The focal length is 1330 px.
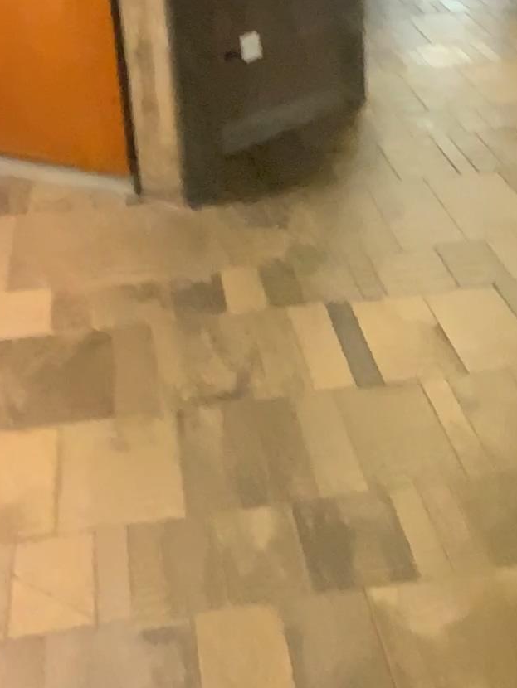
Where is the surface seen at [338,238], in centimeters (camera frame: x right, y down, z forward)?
(25, -32, 404)

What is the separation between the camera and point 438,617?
2.33 meters

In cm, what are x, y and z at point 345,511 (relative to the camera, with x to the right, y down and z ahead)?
(17, 34, 266)

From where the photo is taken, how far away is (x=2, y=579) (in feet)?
8.26

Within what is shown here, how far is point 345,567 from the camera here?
8.15ft

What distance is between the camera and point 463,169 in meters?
4.51

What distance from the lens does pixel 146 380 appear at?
3.24m

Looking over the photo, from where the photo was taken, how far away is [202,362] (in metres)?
3.32

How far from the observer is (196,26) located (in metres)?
4.29

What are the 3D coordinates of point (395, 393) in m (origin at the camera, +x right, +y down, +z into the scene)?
(0.32, 0.12, 3.10)

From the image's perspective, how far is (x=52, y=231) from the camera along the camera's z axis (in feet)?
13.8

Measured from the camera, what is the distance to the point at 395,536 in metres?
2.57
